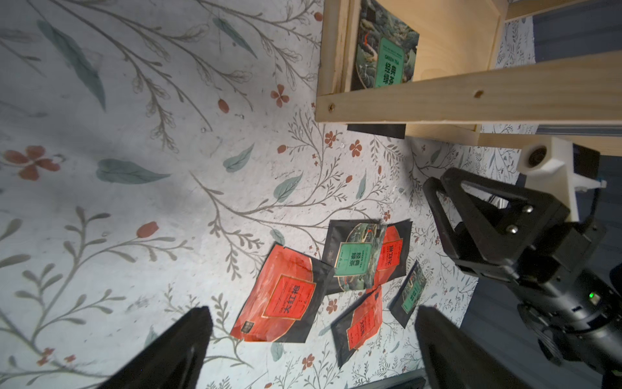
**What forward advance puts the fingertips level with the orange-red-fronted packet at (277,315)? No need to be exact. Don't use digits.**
seven centimetres

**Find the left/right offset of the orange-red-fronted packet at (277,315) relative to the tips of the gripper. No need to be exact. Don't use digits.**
left: three centimetres

